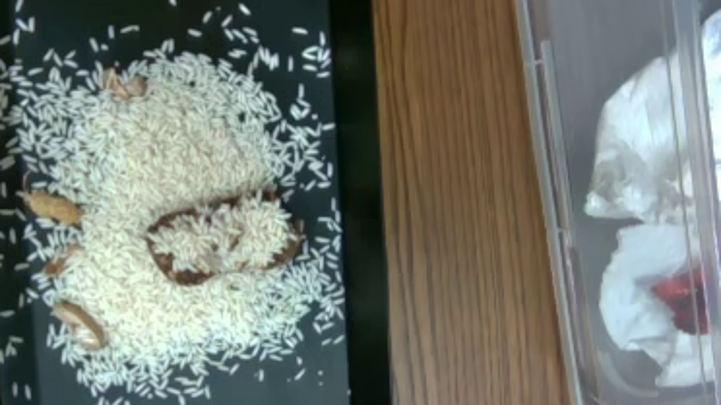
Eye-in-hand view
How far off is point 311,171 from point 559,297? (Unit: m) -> 0.146 m
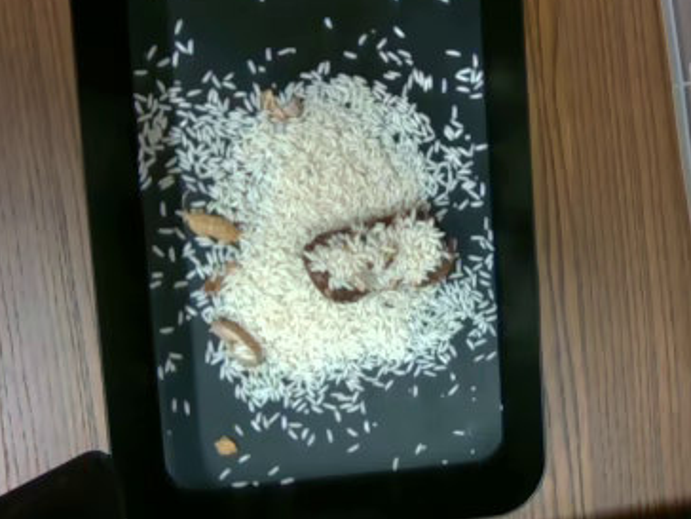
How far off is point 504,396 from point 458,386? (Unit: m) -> 0.024 m
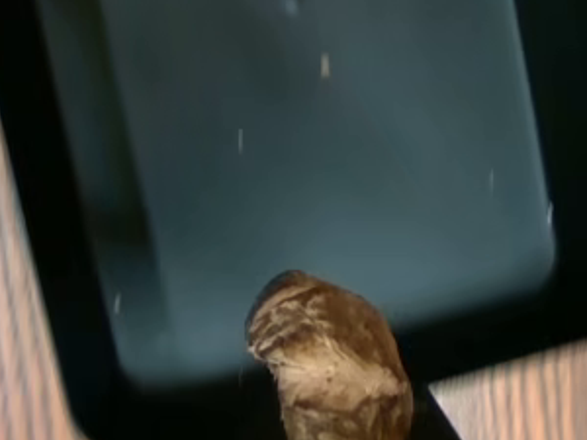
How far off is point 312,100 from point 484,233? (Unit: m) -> 0.083 m
